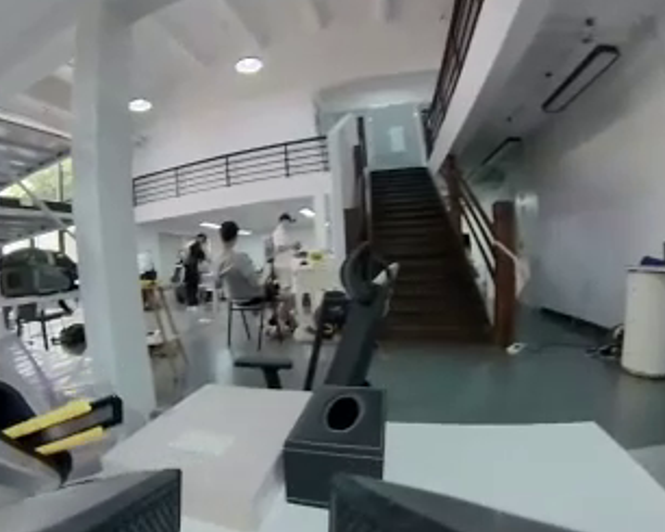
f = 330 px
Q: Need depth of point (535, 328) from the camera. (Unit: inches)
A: roughly 136 inches
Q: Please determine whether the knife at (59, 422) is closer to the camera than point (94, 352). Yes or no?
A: yes
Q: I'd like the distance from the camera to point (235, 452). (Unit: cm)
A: roughly 37 centimeters
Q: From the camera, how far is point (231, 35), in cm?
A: roughly 589 centimeters
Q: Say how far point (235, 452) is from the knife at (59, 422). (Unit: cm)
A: roughly 28 centimeters
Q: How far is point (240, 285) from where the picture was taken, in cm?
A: roughly 294 centimeters
